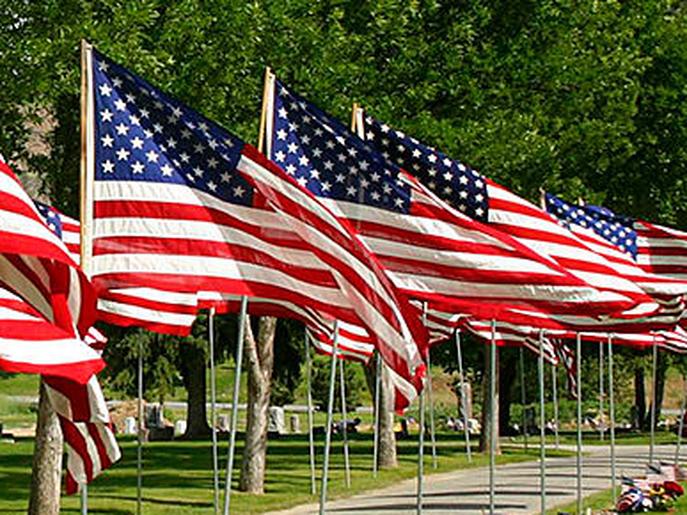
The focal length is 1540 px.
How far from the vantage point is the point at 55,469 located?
21.5 meters

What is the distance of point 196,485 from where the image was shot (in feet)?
102

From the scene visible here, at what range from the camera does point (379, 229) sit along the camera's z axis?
14792 millimetres

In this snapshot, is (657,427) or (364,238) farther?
(657,427)

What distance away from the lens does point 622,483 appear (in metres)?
28.5

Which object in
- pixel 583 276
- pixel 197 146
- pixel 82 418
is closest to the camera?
pixel 82 418

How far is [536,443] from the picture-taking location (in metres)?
53.0

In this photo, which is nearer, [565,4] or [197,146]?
[197,146]

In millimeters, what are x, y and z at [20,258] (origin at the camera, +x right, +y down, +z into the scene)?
(-2084, 5, 9891)

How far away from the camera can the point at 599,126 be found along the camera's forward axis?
122 ft

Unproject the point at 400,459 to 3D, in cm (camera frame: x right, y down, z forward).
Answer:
(152, 541, 4157)

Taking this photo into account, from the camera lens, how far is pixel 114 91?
40.5 feet

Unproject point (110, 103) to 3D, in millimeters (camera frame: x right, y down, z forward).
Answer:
(-1855, -1226, 12273)

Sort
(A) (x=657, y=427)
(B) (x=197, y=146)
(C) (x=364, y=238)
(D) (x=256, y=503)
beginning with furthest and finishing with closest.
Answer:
(A) (x=657, y=427) → (D) (x=256, y=503) → (C) (x=364, y=238) → (B) (x=197, y=146)

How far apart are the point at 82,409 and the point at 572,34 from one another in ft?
92.5

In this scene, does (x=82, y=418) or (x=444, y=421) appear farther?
(x=444, y=421)

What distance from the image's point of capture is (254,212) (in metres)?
12.3

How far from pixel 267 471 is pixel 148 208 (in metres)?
23.7

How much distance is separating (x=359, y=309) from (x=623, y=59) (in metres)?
26.1

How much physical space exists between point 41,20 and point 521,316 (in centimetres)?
848

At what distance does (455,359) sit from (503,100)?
45.9 ft

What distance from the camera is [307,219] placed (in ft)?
40.1

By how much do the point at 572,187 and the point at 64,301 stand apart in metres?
28.4
